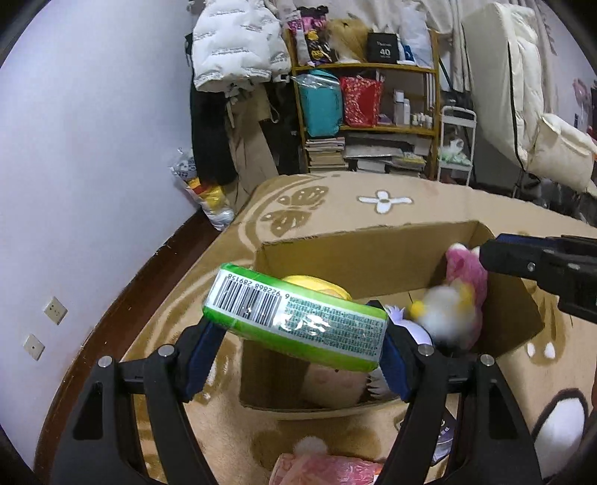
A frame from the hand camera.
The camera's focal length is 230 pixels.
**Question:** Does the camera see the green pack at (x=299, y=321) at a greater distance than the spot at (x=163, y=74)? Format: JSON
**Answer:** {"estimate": false}

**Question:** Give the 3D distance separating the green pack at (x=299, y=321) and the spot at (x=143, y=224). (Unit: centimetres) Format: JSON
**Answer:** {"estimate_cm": 109.9}

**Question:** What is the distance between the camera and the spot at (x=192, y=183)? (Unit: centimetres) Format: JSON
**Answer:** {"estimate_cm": 100.5}

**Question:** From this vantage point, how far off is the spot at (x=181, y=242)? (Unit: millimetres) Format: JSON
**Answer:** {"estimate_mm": 1146}

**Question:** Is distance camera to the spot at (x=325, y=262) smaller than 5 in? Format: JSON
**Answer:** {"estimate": false}

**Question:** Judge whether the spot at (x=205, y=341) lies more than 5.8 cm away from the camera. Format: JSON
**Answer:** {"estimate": true}

